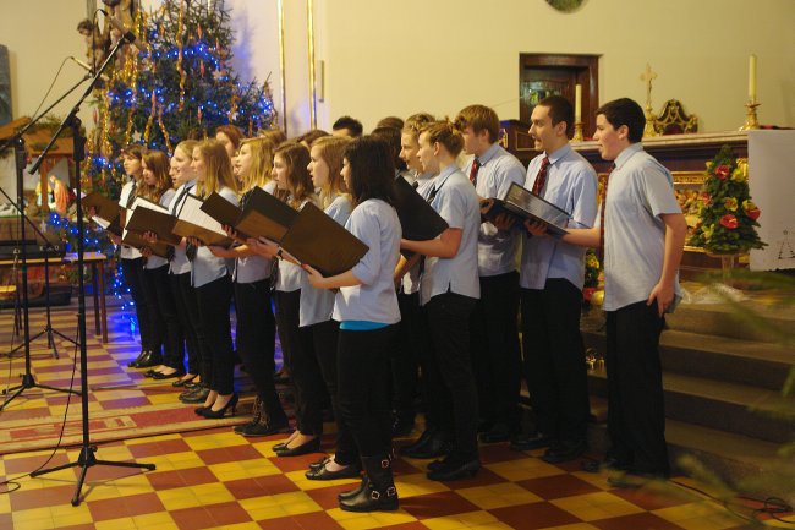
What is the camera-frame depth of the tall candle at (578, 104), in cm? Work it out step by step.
Edges: (578, 83), (577, 123)
Actual size across the view ≈ 33.7 cm
Size in the image = √((578 − 577)² + (123 − 83)²) = 40 px
Focal length ≈ 960 px
Depth = focal length × actual size / size in the image = 960 × 33.7 / 40 = 808.8 cm
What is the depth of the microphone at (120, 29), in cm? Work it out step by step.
Edges: (106, 10), (106, 49)
Actual size across the view ≈ 17.4 cm
Size in the image = 49 − 10 = 39 px
Depth = focal length × actual size / size in the image = 960 × 17.4 / 39 = 428.3 cm
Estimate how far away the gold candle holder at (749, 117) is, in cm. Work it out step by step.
Edges: (752, 101), (750, 130)
Actual size across the view ≈ 20.7 cm
Size in the image = √((752 − 750)² + (130 − 101)²) = 29 px
Depth = focal length × actual size / size in the image = 960 × 20.7 / 29 = 685.2 cm
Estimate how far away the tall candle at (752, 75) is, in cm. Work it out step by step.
Edges: (752, 54), (752, 102)
Actual size across the view ≈ 35.3 cm
Size in the image = 102 − 54 = 48 px
Depth = focal length × actual size / size in the image = 960 × 35.3 / 48 = 706.0 cm
